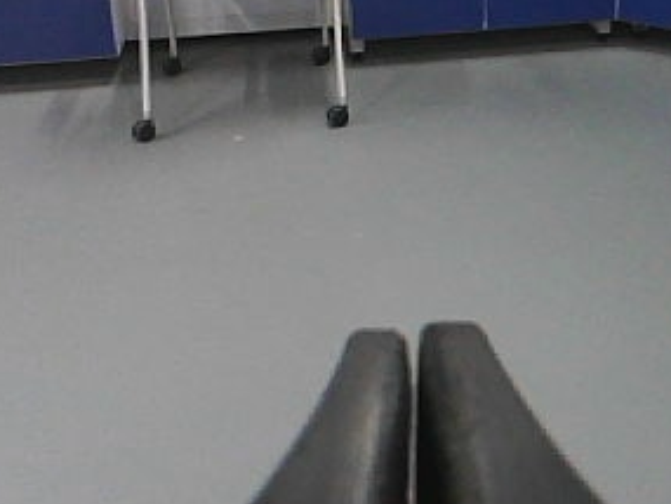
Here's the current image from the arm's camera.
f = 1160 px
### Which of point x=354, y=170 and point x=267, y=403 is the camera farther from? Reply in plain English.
Of the pair point x=354, y=170 and point x=267, y=403, the one farther out is point x=354, y=170.

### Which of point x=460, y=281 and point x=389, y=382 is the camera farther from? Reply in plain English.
Of the pair point x=460, y=281 and point x=389, y=382, the one farther out is point x=460, y=281.

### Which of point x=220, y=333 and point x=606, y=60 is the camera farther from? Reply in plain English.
Of the pair point x=220, y=333 and point x=606, y=60, the one farther out is point x=606, y=60.

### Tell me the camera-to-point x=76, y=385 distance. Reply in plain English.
From the viewpoint of this photo, point x=76, y=385 is 1.90 m away.

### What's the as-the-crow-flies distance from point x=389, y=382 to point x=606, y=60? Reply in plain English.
distance from point x=389, y=382 to point x=606, y=60 is roughly 3.20 m

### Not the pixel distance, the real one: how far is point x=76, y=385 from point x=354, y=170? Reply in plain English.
Going straight from point x=76, y=385 to point x=354, y=170 covers 0.90 m.

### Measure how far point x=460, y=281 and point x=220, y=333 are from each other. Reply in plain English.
The distance of point x=460, y=281 from point x=220, y=333 is about 0.44 m.

